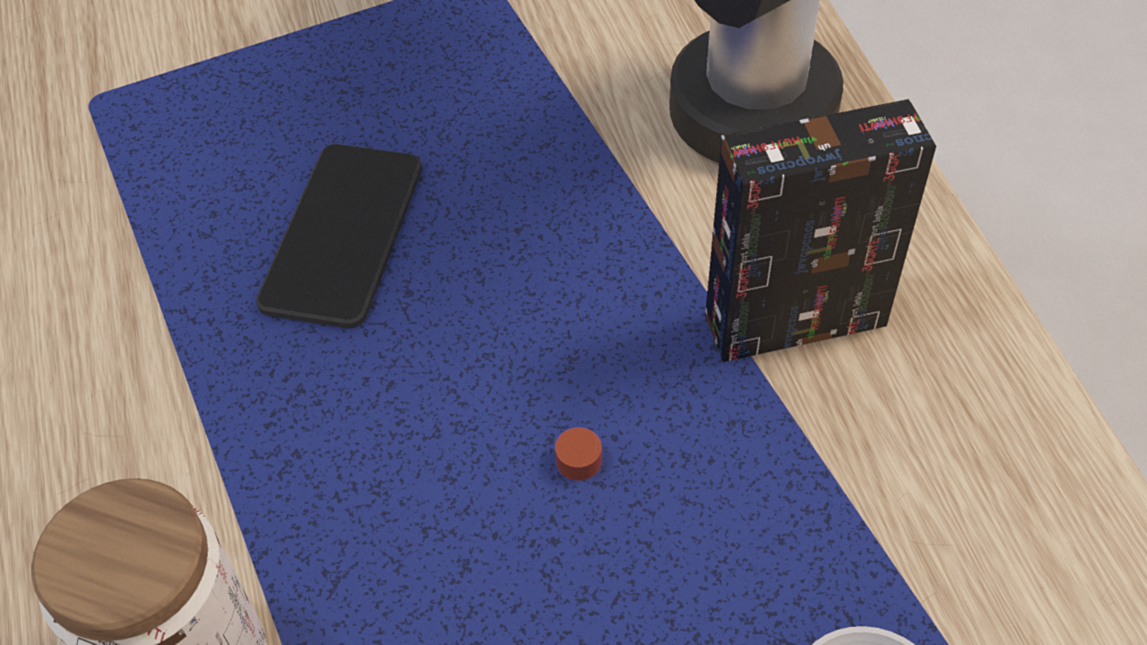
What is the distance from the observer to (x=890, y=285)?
76.2 cm

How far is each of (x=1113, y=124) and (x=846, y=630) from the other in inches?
52.26

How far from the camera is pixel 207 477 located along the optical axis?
746mm

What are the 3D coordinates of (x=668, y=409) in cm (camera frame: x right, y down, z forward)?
(5.5, 5.0, 76.5)

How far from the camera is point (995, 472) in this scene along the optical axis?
0.737 meters

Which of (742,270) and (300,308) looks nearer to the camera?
(742,270)

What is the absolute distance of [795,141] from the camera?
0.677m

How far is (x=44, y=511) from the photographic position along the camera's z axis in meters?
0.736

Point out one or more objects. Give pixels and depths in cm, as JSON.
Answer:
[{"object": "cap", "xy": [578, 453], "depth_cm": 73.2}, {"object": "jar", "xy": [139, 571], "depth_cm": 56.8}]

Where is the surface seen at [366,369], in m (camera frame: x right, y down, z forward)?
(-0.122, 0.028, 0.787)

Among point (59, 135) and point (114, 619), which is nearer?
point (114, 619)

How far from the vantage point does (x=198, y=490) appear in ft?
2.433

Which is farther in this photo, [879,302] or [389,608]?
[879,302]

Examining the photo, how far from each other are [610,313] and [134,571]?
33.7cm

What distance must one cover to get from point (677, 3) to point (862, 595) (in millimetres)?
479

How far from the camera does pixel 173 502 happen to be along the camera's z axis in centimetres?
58.8

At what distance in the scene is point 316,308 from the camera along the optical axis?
31.69 inches

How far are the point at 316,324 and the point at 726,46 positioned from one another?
1.007ft
